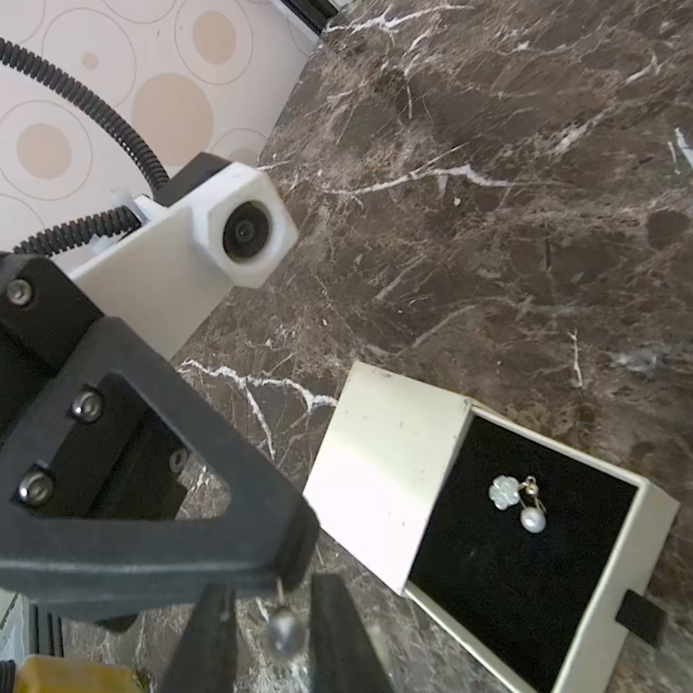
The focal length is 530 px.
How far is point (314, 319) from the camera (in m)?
0.399
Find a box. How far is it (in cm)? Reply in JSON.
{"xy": [526, 593], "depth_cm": 18.5}
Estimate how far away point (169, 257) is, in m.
0.180
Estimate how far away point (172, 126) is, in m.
0.659
